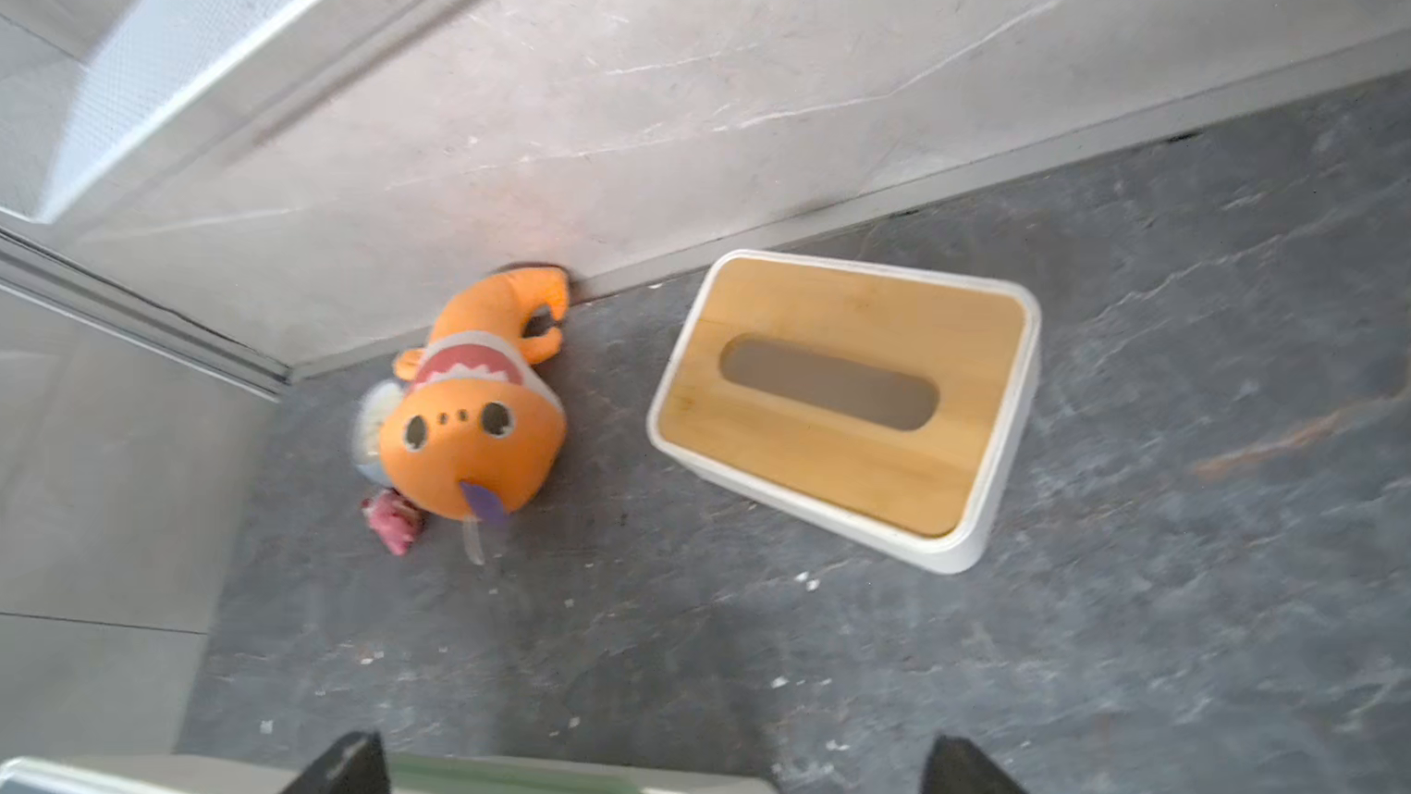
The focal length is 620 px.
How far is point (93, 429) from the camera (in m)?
0.630
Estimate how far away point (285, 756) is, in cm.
51.1
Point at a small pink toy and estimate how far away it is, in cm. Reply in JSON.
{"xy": [396, 521], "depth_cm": 50.2}
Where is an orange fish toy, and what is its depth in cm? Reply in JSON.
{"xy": [476, 425], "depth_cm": 40.4}
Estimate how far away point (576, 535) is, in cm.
43.9
